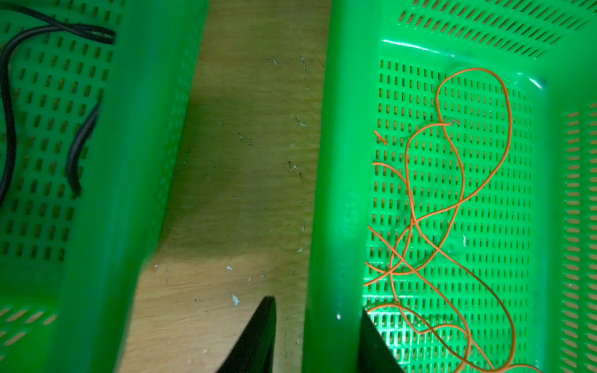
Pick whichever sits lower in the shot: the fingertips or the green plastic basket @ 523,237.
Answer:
the fingertips
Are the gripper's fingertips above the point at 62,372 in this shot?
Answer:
yes
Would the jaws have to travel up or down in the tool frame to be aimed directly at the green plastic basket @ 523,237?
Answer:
down
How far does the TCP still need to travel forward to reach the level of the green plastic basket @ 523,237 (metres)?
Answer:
about 0.078 metres
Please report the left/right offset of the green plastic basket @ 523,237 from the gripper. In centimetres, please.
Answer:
18.5 centimetres to the right
